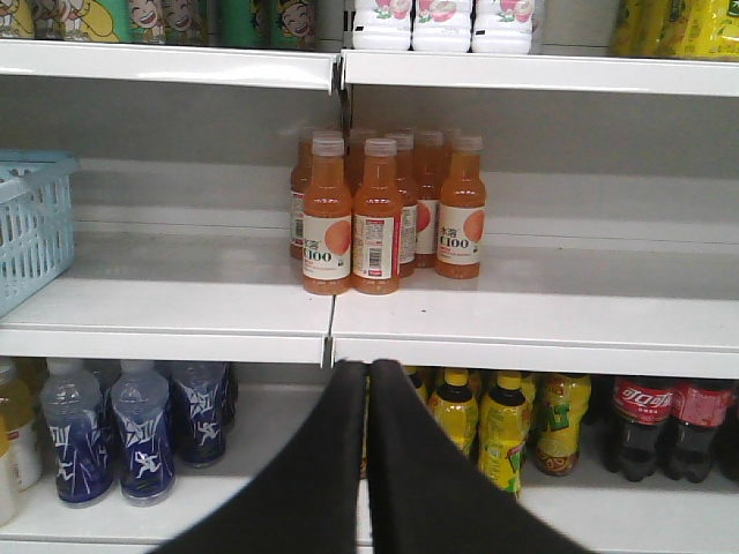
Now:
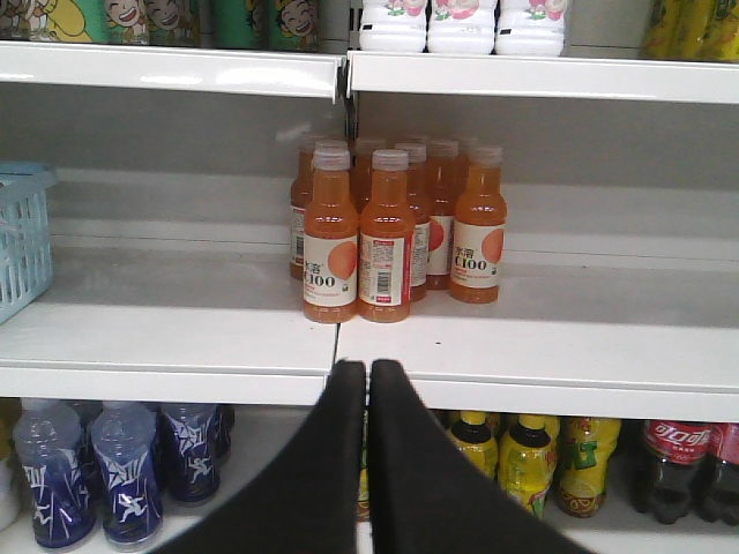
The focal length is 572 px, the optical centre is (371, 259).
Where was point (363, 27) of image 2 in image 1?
[355, 28]
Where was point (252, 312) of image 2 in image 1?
[256, 286]
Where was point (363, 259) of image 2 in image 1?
[356, 236]
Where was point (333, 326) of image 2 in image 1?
[329, 297]
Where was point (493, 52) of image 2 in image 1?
[470, 50]
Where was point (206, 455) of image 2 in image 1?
[213, 420]
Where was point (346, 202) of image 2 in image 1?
[341, 185]
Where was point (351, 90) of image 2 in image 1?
[345, 83]
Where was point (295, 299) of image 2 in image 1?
[294, 275]
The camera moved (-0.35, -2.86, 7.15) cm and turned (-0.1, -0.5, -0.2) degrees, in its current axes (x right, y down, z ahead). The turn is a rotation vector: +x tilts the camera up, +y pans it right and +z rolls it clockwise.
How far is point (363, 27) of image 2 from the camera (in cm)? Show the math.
In image 1: (355, 28)
Lens distortion: small
Without the rotation = (355, 28) rotated by (0.1, 0.5, 0.2) degrees = (361, 27)
Shift in x = 361 - 363 = -2 px, too small to triangulate
Depth by eye ≈ 53.6 cm
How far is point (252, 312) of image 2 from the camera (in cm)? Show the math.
In image 1: (256, 286)
Lens distortion: small
Without the rotation = (256, 286) rotated by (0.1, 0.5, 0.2) degrees = (261, 285)
Shift in y = 285 - 312 = -27 px
Pixels from centre = 285 - 259 = 26 px
Depth = (focal length × move down - pixels from centre × move ahead) / shift = (572 × (-2.86) - 26 × 7.15) / (-27) = (-1635.92 - 185.9) / (-27) = -1821.82 / (-27) = 67.5 cm
